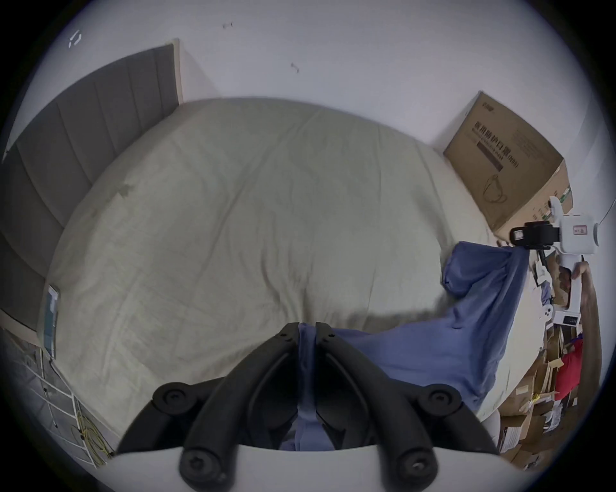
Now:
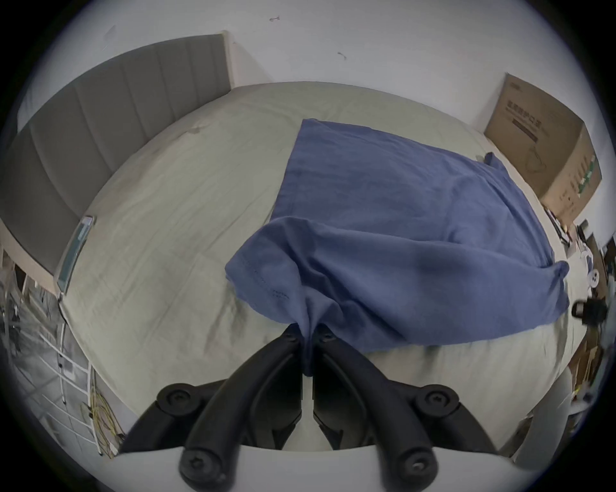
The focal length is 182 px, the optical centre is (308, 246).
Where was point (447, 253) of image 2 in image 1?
hidden
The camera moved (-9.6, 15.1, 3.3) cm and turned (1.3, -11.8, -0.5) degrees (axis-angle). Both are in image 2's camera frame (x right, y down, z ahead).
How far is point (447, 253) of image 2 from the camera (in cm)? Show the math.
In image 1: hidden, so can't triangulate
Depth by eye ~ 12.9 cm
